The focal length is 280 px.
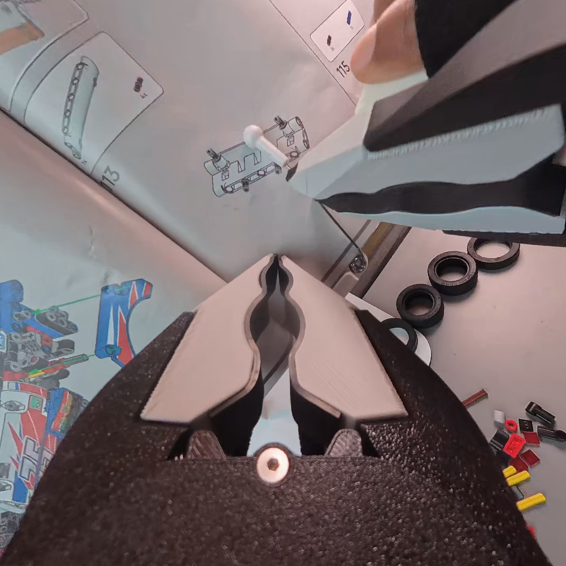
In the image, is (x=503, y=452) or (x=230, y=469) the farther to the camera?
(x=503, y=452)

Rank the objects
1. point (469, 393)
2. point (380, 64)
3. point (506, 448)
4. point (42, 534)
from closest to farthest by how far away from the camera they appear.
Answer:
point (42, 534)
point (380, 64)
point (506, 448)
point (469, 393)

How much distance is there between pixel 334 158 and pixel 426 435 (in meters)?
0.084

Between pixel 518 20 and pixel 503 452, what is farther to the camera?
pixel 503 452

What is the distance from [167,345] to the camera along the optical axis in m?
0.083

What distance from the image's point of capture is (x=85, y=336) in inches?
4.57

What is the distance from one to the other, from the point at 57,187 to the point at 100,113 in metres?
0.035

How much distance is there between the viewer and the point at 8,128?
0.109 meters

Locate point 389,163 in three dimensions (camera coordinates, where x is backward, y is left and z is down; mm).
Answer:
(-82, -32, -35)

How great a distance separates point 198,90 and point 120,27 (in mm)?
34

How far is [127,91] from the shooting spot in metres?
0.116

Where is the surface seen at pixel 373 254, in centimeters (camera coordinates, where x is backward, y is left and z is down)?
(-36.5, -12.1, -3.7)

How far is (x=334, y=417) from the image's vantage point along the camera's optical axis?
0.066 meters

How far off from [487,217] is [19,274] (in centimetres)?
17.5

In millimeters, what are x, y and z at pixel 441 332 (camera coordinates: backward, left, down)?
(-274, -160, 51)

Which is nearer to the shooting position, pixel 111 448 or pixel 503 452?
pixel 111 448

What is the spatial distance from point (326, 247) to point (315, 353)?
0.086 metres

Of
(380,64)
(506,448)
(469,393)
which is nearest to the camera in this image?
(380,64)

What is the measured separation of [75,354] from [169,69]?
12.8 cm

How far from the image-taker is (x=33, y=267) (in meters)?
0.108

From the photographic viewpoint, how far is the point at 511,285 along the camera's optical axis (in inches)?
10.29

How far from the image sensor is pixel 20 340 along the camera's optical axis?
0.112 meters

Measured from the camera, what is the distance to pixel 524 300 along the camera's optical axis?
250 millimetres
